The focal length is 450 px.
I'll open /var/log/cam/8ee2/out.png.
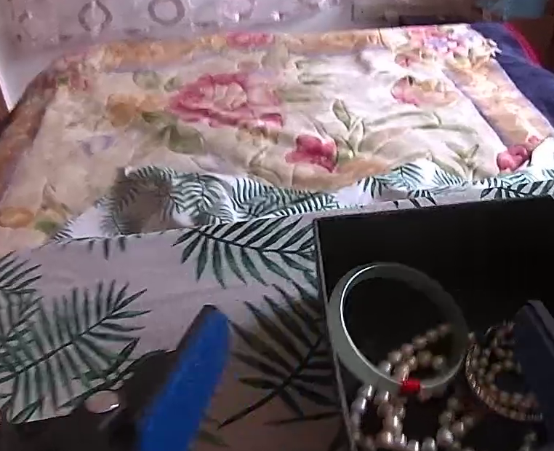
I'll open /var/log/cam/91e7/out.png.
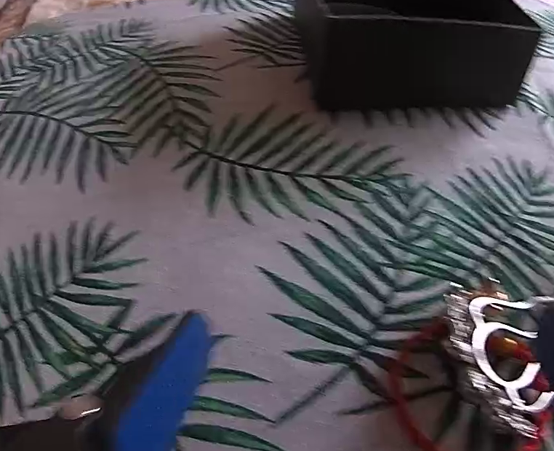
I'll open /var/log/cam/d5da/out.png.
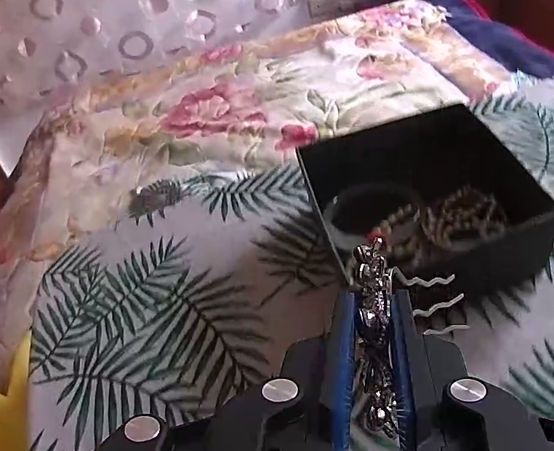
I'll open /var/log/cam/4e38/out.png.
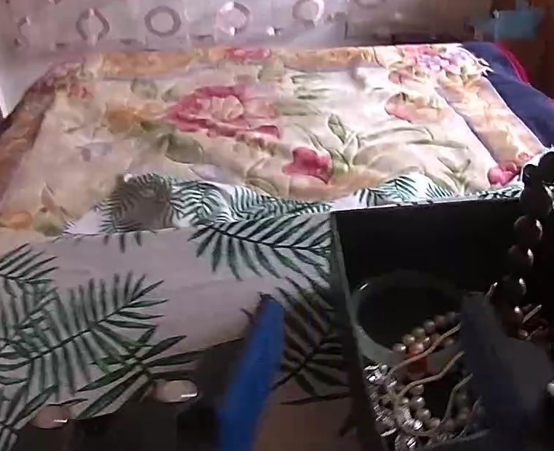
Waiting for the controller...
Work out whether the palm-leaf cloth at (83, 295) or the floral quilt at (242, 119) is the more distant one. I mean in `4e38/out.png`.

The floral quilt is more distant.

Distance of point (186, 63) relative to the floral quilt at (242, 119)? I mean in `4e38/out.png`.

They're about 376 mm apart.

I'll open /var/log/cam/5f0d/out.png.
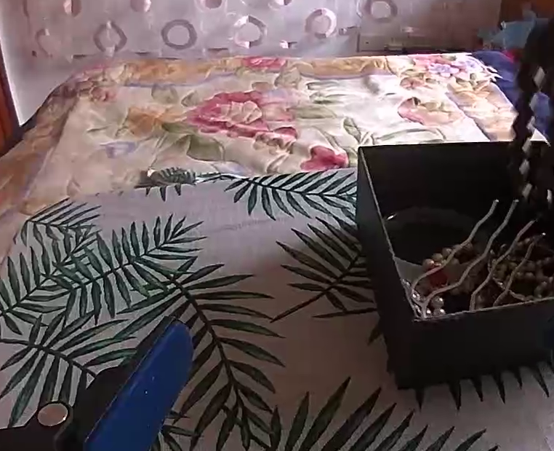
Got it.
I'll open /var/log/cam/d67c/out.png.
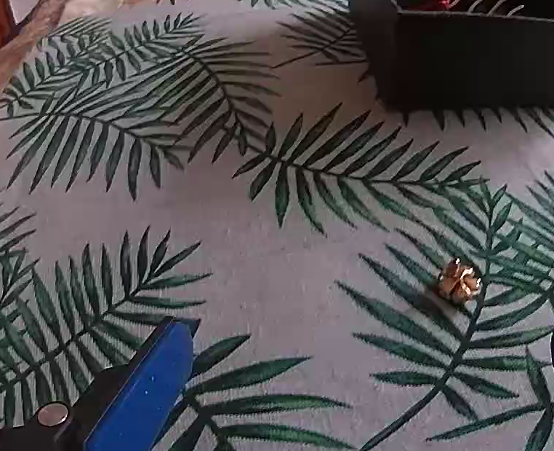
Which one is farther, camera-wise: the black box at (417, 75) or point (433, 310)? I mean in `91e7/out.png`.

It would be the black box at (417, 75).

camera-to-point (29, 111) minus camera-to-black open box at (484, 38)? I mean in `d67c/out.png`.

Point (29, 111) is farther by 68 mm.

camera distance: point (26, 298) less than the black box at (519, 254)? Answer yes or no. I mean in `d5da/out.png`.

no

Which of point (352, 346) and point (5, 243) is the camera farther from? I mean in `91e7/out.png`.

Point (5, 243) lies farther out.

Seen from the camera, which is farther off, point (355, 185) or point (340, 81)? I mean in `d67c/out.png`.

That would be point (340, 81).

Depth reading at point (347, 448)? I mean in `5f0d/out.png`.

About 178 mm from the camera.

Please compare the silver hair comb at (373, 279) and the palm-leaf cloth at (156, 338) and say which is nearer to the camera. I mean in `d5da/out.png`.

The silver hair comb is nearer.

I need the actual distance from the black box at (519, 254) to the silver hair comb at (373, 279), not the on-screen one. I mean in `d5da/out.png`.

They're about 143 mm apart.

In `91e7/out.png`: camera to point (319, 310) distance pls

164 mm from the camera.

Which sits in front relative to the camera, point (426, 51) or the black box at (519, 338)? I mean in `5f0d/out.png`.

The black box at (519, 338) is the nearer one.

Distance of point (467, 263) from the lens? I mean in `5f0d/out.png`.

Around 236 mm.

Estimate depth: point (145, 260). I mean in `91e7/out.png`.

The depth is 179 mm.

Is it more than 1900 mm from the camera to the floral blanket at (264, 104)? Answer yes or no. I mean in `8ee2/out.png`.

no

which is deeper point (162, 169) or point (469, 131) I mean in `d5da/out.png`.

I think point (162, 169).

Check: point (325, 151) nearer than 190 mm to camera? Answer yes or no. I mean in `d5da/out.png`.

no

